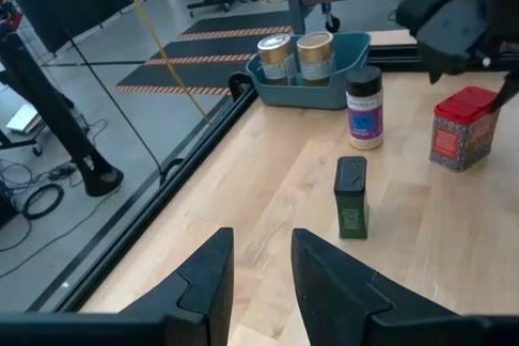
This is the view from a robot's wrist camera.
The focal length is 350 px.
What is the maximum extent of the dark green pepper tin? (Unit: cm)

About 9.5cm

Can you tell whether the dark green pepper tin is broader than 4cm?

No

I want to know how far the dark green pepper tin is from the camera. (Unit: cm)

About 35.5cm

